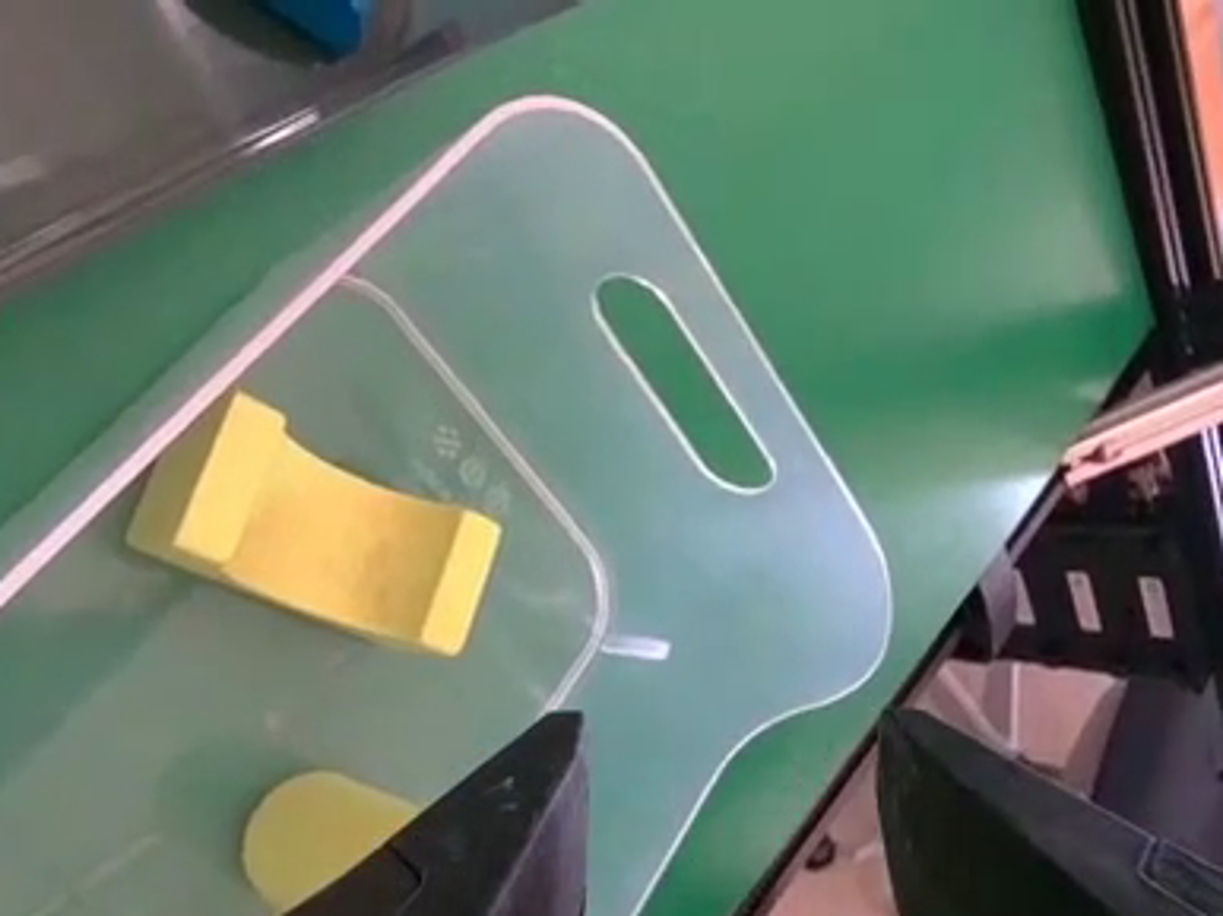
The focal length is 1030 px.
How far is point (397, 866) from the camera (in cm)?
6.9
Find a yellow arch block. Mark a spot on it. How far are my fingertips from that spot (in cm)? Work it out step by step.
Where the fingertips would meet: at (727, 760), depth ≈ 11.0 cm
Yellow arch block: at (353, 553), depth ≈ 20.6 cm
Ahead = object depth - fingertip depth = 20.6 - 11.0 = 9.6 cm
Right of the fingertips ≈ -6.6 cm
Down from the fingertips ≈ -2.5 cm
Straight-line distance = √(ahead² + right² + down²) = √(9.6² + (-6.6)² + (-2.5)²) = 11.9 cm
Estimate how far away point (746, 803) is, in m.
0.319
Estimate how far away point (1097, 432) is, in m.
0.458
